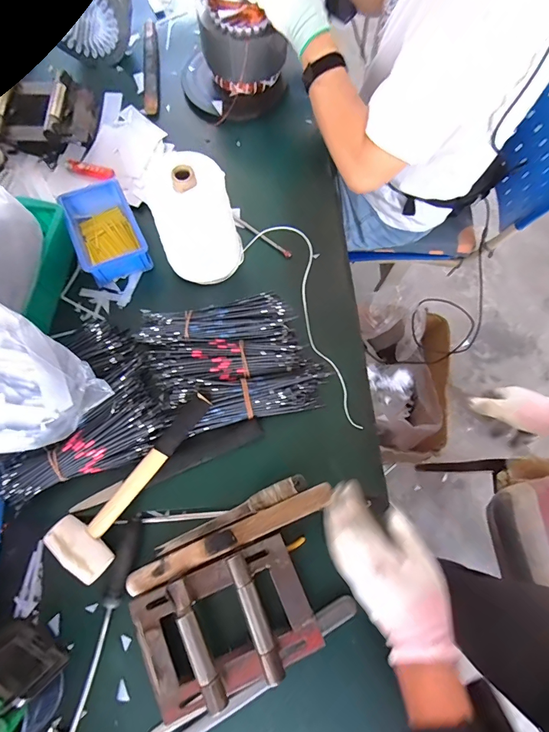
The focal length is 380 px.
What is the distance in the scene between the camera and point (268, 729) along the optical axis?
17.25 inches

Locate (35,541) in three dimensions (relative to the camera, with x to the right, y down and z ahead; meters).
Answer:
(-0.317, 0.232, 0.497)

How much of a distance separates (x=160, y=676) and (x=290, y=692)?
0.499ft

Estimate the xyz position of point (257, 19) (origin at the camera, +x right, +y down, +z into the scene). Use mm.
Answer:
(-28, -555, 601)

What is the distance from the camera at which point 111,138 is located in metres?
0.684

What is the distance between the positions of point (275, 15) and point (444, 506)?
50.48 inches

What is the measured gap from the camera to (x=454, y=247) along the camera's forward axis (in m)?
0.966

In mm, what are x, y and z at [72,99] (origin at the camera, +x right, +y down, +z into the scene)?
(-366, -482, 680)

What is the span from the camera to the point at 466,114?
609 millimetres

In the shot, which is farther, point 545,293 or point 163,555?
point 545,293

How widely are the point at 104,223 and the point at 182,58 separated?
39.8 centimetres

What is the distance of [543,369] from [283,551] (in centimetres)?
132.9

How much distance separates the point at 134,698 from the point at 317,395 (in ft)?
1.430

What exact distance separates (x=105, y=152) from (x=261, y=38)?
32.9 cm

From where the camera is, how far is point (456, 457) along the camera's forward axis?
1305 mm

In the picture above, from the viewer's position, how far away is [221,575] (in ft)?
1.516

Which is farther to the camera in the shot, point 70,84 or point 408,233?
point 408,233

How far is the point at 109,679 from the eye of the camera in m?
0.452

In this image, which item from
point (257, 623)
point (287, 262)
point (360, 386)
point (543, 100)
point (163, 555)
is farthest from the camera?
point (543, 100)

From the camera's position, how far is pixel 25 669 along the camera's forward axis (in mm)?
407

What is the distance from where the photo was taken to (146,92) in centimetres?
70.8

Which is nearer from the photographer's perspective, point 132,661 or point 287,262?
point 132,661

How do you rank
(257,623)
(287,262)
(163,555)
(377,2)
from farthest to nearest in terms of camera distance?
1. (377,2)
2. (287,262)
3. (163,555)
4. (257,623)
